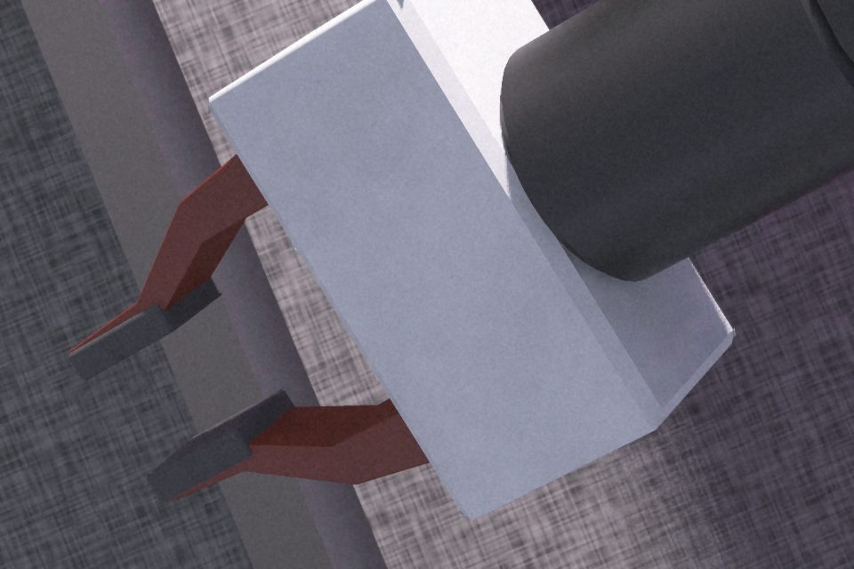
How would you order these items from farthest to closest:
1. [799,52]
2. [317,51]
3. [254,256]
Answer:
1. [254,256]
2. [317,51]
3. [799,52]

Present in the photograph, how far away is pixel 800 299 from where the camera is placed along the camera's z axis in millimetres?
1738

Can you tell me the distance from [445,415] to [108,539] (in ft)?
3.43

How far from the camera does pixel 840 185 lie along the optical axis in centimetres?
174.3

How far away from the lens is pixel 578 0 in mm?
1750

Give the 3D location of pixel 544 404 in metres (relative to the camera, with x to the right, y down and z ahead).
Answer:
(0.025, 0.026, 0.694)

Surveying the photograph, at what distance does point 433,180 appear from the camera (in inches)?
27.00

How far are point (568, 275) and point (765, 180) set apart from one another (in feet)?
0.16

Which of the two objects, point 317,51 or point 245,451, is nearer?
point 317,51

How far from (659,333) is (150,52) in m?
0.56

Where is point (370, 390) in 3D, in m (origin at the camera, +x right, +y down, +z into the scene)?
(-0.030, 0.057, 1.734)

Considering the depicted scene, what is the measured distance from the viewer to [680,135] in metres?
0.66

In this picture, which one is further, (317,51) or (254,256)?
(254,256)

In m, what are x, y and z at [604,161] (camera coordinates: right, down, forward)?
(0.037, -0.025, 0.667)

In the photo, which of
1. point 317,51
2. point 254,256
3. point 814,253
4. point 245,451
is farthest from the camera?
point 814,253

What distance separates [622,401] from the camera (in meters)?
0.69

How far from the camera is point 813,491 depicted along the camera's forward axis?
5.677 feet

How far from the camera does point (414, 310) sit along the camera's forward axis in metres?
0.70

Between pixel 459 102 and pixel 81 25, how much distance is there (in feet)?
0.78

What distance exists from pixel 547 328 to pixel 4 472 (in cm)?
107.8

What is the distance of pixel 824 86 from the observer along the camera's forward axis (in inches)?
25.32

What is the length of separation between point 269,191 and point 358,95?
3.3 cm

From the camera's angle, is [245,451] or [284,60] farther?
[245,451]
